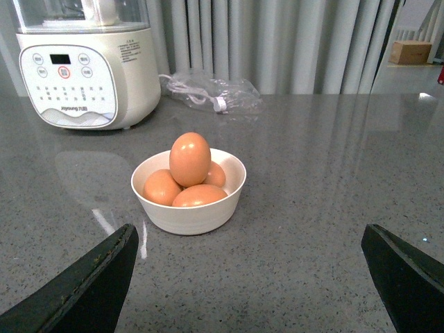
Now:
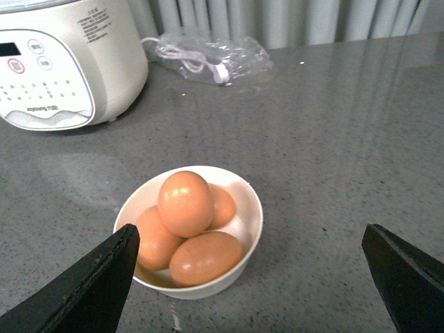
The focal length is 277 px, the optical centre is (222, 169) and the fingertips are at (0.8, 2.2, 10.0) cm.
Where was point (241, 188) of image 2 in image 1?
[231, 163]
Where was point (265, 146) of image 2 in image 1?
[252, 152]
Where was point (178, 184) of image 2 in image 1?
[186, 141]
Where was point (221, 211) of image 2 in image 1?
[214, 178]
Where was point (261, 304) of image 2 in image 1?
[241, 242]
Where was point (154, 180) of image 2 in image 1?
[163, 153]
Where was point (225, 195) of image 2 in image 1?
[218, 168]
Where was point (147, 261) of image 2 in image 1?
[154, 201]
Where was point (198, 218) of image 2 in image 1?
[198, 167]
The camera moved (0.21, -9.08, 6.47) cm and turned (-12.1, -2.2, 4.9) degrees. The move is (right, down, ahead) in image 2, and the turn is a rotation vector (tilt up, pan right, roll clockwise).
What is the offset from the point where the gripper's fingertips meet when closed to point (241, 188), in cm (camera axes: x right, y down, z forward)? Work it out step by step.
In image 1: (231, 163)
Lens distortion: small
Without the rotation = (231, 163) rotated by (12.1, 2.2, -4.9) degrees = (239, 102)
Parallax in y = 102 − 188 = -86 px
Pixels from centre = 102 − 169 = -67 px
Depth = (focal length × move down − pixels from centre × move ahead) / parallax = (277 × (-9.08) − (-67) × 6.47) / (-86) = (-2515.16 − (-433.49)) / (-86) = -2081.67 / (-86) = 24.2 cm
Right of the camera = (x − centre x) × depth / focal length = (241 − 222) × 24.2 / 277 = 1.7 cm
Down from the camera = (y − centre y) × depth / focal length = (188 − 169) × 24.2 / 277 = 1.7 cm
Offset = (right, down, depth) − fingertips = (1.7, 1.7, 24.2) − (0.8, 2.2, 10.0) = (0.9, -0.5, 14.2) cm
Between the fingers? no
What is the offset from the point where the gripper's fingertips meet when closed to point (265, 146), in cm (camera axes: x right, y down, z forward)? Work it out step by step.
In image 1: (252, 152)
Lens distortion: small
Without the rotation = (252, 152) rotated by (12.1, 2.2, -4.9) degrees = (260, 88)
Parallax in y = 88 − 146 = -58 px
Pixels from centre = 88 − 169 = -81 px
Depth = (focal length × move down − pixels from centre × move ahead) / parallax = (277 × (-9.08) − (-81) × 6.47) / (-58) = (-2515.16 − (-524.07)) / (-58) = -1991.09 / (-58) = 34.3 cm
Right of the camera = (x − centre x) × depth / focal length = (265 − 222) × 34.3 / 277 = 5.3 cm
Down from the camera = (y − centre y) × depth / focal length = (146 − 169) × 34.3 / 277 = -2.8 cm
Offset = (right, down, depth) − fingertips = (5.3, -2.8, 34.3) − (0.8, 2.2, 10.0) = (4.5, -5.0, 24.3) cm
Between the fingers? no
